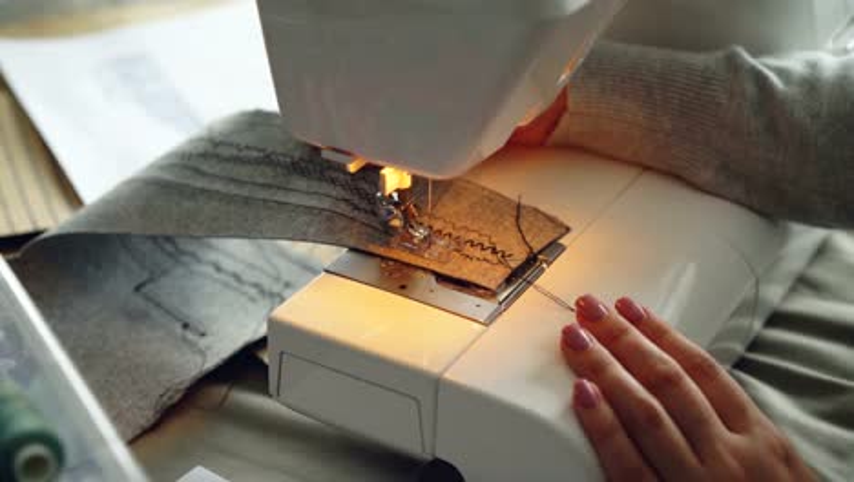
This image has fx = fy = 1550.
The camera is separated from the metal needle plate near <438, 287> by 0.657 metres.
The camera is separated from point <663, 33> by 0.779 metres.
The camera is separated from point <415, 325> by 0.638 metres.
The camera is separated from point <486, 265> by 0.662 metres.
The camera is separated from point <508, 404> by 0.601 metres.
